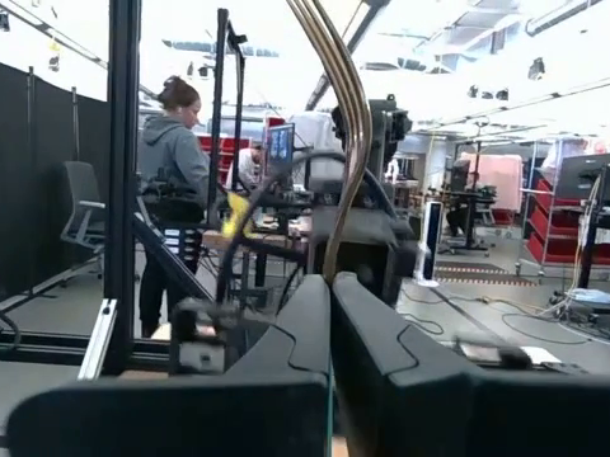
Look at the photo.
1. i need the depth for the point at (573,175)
3.85 m
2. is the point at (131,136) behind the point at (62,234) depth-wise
no
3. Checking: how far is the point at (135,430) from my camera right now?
0.03 m
